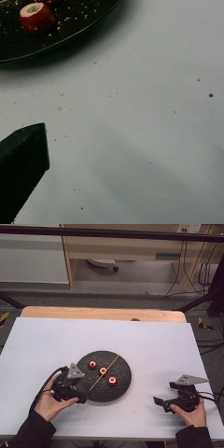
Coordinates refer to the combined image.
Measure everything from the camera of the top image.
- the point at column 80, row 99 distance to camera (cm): 15.4
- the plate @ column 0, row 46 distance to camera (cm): 20.2
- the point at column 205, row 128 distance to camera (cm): 11.6
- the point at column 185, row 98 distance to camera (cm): 13.1
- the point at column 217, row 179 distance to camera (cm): 9.9
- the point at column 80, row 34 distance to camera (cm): 16.3
